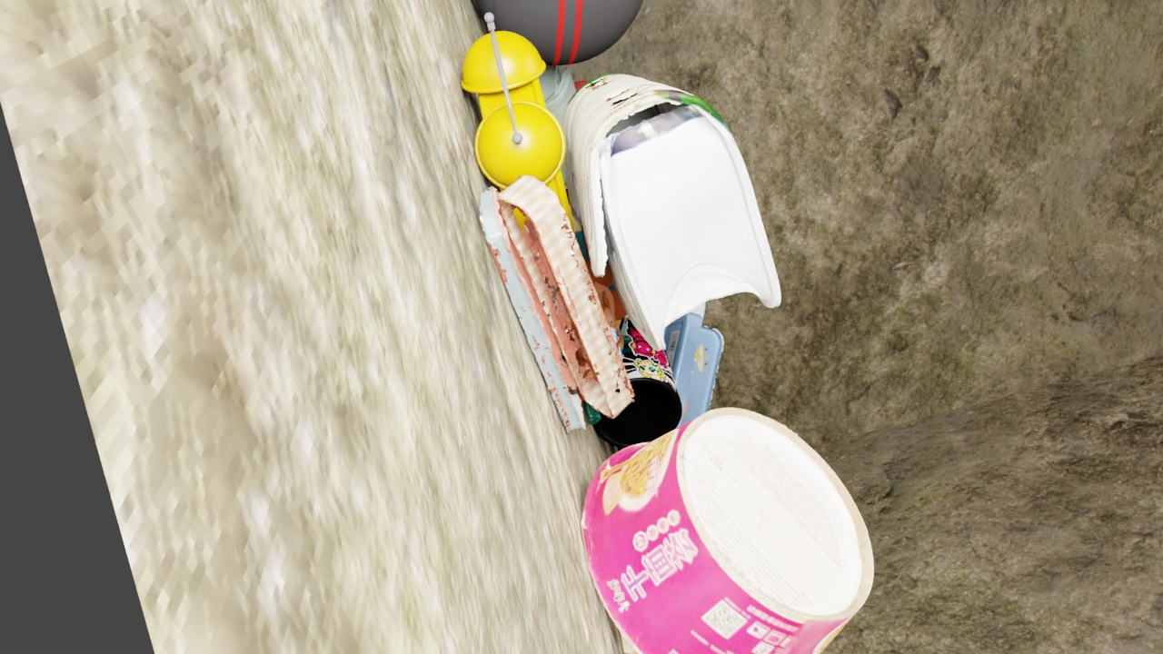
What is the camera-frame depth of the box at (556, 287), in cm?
49.7
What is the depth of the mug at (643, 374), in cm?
79.6
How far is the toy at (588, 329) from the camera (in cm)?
66.9
